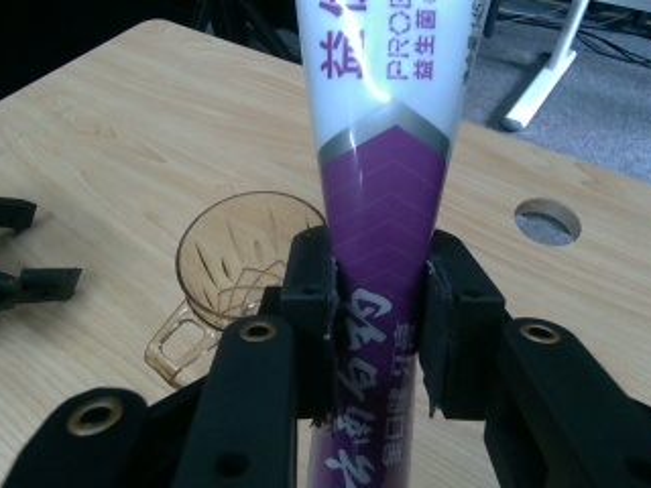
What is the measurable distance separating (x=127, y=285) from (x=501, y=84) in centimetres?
143.5

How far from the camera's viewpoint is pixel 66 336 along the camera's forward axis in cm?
30.4

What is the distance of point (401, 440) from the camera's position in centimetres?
9.9

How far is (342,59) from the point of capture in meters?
0.072

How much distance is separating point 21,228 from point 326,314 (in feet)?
1.251

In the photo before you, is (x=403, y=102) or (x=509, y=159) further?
(x=509, y=159)

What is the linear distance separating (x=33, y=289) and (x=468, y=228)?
0.310m

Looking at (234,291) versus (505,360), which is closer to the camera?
(505,360)

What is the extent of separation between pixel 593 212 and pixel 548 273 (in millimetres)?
78

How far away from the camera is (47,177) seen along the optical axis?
0.406 metres

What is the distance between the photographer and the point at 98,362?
291 mm

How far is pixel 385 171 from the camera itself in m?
0.078

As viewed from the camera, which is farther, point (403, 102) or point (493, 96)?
point (493, 96)

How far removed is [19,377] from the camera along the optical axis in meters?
0.287

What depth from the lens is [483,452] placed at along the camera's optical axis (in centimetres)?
24.5

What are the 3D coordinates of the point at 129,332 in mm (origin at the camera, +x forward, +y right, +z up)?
(304, -135, -61)

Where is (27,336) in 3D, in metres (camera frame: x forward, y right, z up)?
(0.305, -0.206, -0.064)

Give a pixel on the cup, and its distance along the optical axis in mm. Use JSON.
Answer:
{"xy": [234, 267], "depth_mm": 273}
